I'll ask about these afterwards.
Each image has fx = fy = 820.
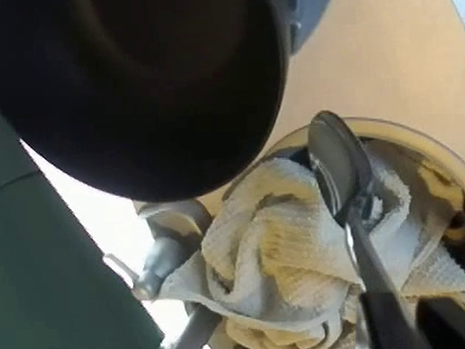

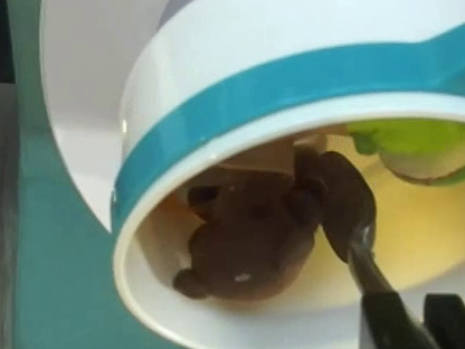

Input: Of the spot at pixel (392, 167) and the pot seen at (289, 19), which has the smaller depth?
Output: The closer one is the pot seen at (289, 19).
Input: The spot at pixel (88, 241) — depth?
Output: It's roughly 1.311 m from the lens.
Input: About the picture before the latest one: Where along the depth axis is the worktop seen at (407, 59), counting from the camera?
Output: 0.439 m, roughly.
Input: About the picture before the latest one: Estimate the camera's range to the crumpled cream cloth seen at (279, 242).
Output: The depth is 0.479 m.
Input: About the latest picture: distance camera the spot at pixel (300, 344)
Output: Maybe 0.263 m.
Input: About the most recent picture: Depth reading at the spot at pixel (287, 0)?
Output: About 0.193 m from the camera.
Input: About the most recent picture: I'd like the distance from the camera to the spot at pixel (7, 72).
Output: Close to 1.762 m.
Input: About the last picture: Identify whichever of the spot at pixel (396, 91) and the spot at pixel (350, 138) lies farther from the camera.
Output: That's the spot at pixel (350, 138).
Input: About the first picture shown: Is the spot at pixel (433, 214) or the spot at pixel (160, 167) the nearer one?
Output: It's the spot at pixel (160, 167).
